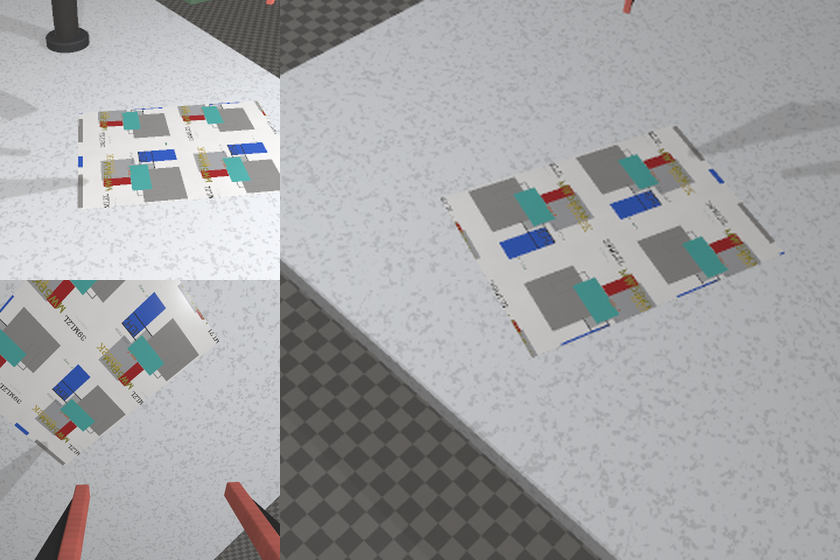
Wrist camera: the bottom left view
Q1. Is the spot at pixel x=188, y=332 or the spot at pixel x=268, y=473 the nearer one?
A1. the spot at pixel x=188, y=332

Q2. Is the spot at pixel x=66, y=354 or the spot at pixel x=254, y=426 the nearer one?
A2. the spot at pixel x=66, y=354

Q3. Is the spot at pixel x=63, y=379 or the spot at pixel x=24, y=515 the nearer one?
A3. the spot at pixel x=63, y=379

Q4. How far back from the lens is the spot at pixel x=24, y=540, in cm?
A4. about 42 cm

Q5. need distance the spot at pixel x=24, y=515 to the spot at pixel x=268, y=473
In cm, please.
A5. about 44 cm

